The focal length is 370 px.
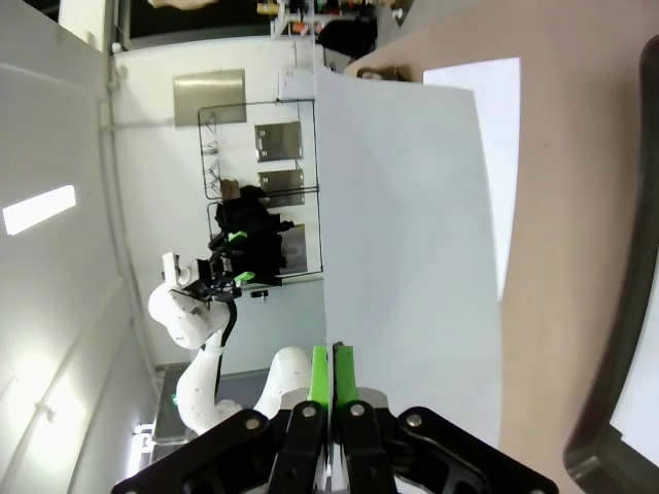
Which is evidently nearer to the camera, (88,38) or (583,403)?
(583,403)

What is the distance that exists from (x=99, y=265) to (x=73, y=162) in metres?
1.114

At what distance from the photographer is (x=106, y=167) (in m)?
3.580

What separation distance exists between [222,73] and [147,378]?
391.4 cm

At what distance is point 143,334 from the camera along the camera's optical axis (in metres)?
4.399

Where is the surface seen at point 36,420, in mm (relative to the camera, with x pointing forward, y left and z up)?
(1694, 1924, -1055)

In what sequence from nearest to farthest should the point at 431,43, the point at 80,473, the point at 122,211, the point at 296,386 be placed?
1. the point at 431,43
2. the point at 296,386
3. the point at 80,473
4. the point at 122,211

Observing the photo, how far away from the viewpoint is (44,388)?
193.8 centimetres

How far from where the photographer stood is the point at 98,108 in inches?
131.57

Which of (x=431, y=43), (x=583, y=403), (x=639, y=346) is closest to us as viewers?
(x=639, y=346)

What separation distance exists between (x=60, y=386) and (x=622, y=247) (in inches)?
122.07

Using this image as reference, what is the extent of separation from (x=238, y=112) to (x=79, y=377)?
3.254 meters

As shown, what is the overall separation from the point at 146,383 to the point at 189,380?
402.3 centimetres

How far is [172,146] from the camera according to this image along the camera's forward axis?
394.7 centimetres

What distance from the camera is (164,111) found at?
380.2 centimetres

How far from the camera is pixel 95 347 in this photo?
2911 millimetres

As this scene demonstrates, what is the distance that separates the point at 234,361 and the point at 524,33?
5055mm

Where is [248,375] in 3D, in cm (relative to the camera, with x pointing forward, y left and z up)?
(495.9, 116.7, -163.7)

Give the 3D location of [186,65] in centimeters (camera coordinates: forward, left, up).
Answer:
(370.5, 169.2, 225.5)

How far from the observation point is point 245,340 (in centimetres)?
479.0

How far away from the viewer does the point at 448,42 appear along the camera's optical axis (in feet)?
1.426

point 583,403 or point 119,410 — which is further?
point 119,410

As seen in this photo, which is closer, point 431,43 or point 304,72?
point 431,43
